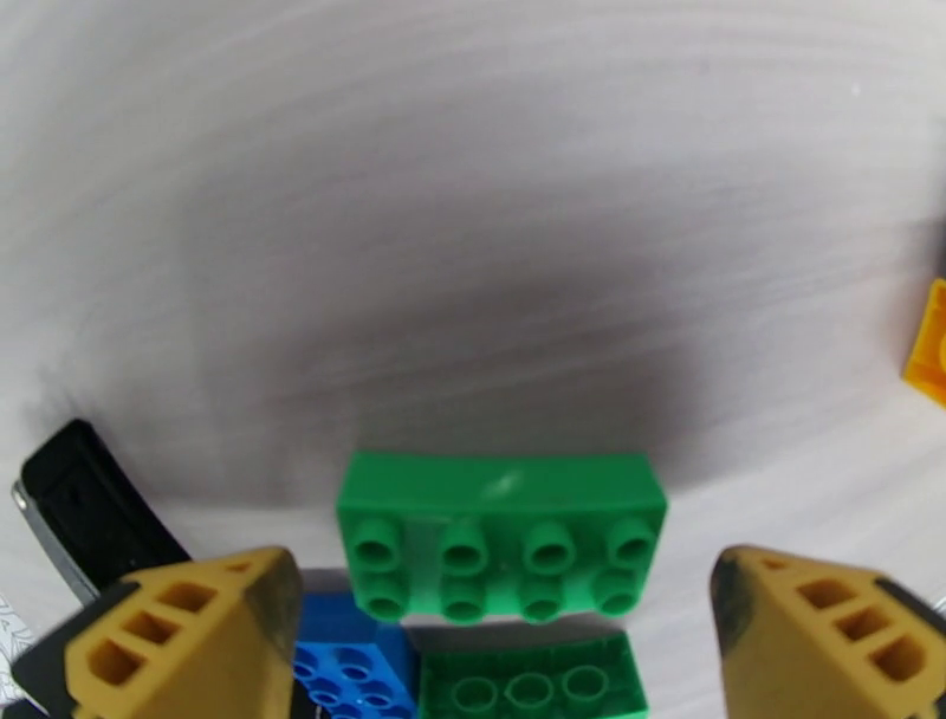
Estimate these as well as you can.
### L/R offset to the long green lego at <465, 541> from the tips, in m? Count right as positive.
-0.007

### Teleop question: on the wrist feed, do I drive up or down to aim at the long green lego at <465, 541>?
up

